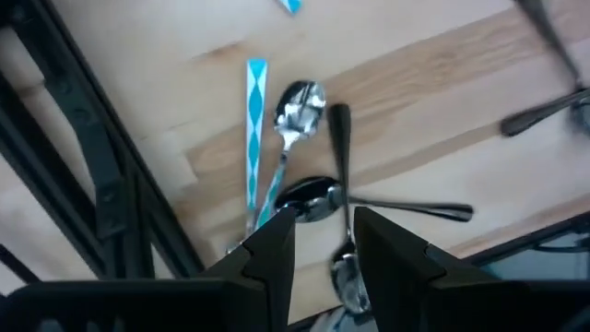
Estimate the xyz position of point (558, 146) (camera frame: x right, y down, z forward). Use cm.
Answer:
(24.7, -2.2, 28.0)

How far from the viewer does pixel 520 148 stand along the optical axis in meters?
0.28

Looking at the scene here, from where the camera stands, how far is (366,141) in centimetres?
25.5

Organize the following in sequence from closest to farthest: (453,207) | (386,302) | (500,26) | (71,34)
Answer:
(386,302)
(71,34)
(500,26)
(453,207)

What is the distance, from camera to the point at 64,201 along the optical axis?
0.724 feet

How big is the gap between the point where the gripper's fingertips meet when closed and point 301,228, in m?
0.17

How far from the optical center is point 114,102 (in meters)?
0.22

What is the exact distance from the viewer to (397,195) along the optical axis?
0.28 meters

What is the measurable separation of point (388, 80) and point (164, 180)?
200 millimetres

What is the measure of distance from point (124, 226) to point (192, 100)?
10.1cm

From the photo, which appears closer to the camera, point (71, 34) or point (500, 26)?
point (71, 34)

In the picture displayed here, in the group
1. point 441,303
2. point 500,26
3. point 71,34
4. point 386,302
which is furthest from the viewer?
point 500,26

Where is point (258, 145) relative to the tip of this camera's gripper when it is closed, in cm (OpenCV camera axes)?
(-4.2, -3.8, 13.1)

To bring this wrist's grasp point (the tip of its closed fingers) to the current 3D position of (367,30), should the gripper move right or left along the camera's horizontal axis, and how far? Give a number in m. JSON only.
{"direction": "right", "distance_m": 0.043}

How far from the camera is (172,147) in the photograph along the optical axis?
23.7 cm

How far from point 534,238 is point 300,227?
251 mm

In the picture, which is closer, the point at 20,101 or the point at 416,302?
the point at 416,302

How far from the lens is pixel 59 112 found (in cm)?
21.5

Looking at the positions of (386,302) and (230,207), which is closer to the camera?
(386,302)

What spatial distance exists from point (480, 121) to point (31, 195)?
37.6 centimetres

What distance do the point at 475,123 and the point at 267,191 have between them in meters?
0.19

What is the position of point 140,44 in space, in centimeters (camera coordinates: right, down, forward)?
(-11.2, -8.9, 21.1)

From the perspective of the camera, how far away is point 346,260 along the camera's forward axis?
0.29 meters

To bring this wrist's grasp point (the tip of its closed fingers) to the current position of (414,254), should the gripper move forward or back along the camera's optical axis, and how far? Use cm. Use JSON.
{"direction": "back", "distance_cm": 4.0}

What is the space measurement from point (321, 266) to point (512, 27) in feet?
0.86

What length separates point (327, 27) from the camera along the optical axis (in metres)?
0.22

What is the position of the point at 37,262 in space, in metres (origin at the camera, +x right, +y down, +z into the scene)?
(-0.223, 0.080, 0.252)
